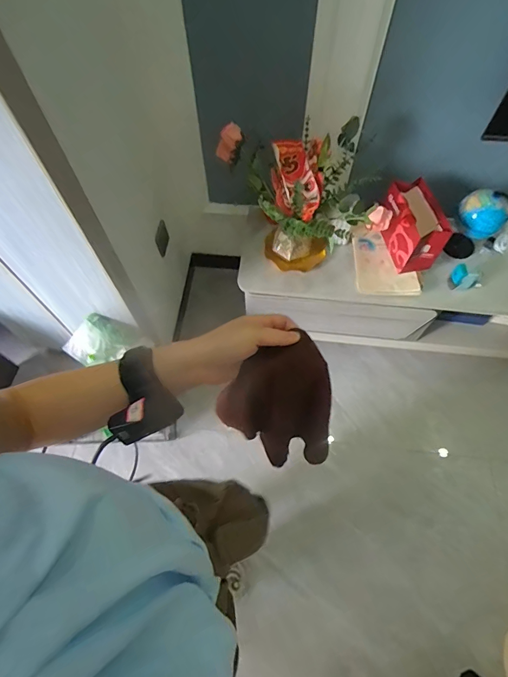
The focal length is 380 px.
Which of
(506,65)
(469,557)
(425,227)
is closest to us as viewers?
(506,65)

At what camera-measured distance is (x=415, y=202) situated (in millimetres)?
1076

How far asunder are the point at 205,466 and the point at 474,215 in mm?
1095

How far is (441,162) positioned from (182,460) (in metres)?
1.191

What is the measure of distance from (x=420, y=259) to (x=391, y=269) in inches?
3.19

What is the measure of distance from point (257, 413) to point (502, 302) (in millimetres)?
982

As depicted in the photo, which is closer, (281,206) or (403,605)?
(281,206)

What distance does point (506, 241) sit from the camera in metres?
1.124

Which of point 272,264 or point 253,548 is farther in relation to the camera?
point 272,264

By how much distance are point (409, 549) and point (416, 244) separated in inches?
36.56

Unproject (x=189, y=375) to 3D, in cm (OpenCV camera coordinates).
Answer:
(-6.5, 3.7, 39.0)

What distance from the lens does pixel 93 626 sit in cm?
20.0

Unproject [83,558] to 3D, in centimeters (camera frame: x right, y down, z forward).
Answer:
(-9.7, 12.5, 21.8)

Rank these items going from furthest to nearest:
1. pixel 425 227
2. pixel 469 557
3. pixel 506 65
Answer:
1. pixel 469 557
2. pixel 425 227
3. pixel 506 65

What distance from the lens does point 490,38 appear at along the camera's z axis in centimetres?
83.8

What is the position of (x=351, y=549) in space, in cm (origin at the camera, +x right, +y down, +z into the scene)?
(31.0, 67.0, 121.6)

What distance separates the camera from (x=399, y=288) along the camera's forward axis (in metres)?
1.090

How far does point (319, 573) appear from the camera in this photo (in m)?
1.202

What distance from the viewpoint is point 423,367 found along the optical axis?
1.431 m

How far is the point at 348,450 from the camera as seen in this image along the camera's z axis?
1355 mm

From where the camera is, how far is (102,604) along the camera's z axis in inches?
8.20

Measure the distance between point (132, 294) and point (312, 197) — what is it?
638 mm

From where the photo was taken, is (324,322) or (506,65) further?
(324,322)
